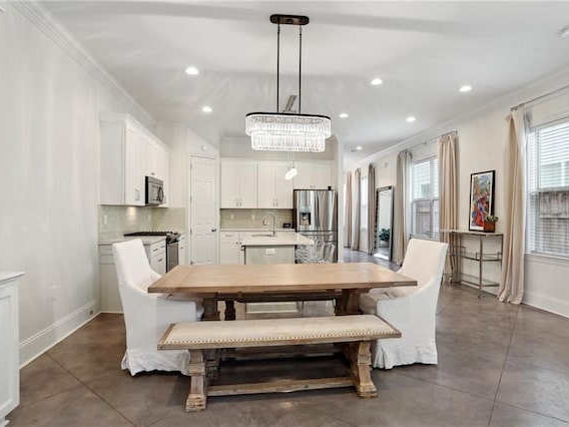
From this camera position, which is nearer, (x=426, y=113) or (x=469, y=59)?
(x=469, y=59)

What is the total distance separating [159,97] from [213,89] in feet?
3.02

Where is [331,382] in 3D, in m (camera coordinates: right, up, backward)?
(0.33, -1.18, -2.27)

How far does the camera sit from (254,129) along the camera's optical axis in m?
3.16

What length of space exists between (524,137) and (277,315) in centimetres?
407

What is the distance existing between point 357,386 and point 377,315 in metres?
0.55

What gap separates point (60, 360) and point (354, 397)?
2.41m

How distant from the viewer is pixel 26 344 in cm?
273

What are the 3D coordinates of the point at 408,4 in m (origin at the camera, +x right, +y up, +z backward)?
(1.01, 1.70, -2.61)

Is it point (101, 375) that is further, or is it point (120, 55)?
point (120, 55)

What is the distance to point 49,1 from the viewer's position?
269cm

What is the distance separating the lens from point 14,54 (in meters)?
2.63

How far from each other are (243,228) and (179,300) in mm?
4879

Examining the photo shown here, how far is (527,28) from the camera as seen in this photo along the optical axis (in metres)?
2.93

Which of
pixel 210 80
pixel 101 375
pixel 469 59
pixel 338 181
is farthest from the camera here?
pixel 338 181

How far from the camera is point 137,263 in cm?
282

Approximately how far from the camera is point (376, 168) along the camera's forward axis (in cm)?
936

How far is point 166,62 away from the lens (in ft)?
12.3

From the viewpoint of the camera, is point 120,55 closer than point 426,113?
Yes

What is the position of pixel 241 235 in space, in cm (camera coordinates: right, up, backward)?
(-92, -47, -709)

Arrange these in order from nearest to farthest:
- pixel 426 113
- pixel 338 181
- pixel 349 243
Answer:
1. pixel 426 113
2. pixel 338 181
3. pixel 349 243

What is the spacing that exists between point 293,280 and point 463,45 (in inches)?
116

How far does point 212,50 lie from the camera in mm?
3465
